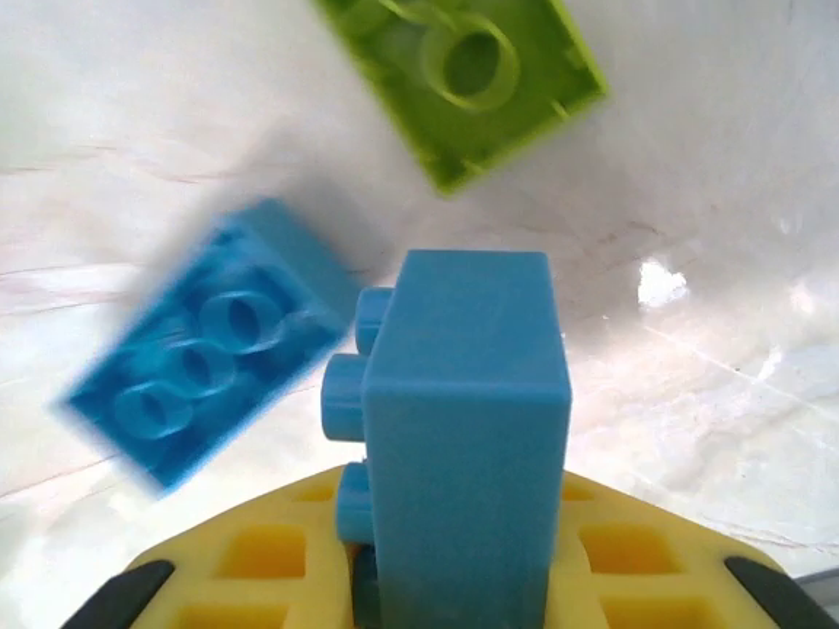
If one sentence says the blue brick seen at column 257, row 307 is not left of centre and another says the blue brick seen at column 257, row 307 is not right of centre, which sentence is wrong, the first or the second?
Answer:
The first.
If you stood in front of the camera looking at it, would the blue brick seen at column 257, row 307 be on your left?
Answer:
No.
